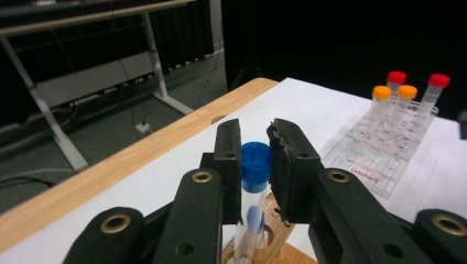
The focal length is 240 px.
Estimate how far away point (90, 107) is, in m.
1.863
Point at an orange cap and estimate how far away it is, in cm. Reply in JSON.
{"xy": [408, 90], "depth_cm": 32.1}
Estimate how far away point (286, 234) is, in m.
0.200
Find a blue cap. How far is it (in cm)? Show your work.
Position in the image: (257, 153)
Opposite edges: (256, 142), (256, 193)
Apparent span = 193 − 142 = 51 px
Physical span ≈ 2.1 cm
Depth = focal length × physical span ÷ apparent span = 240 × 2.1 ÷ 51 = 9.9 cm
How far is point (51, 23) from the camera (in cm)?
99.7
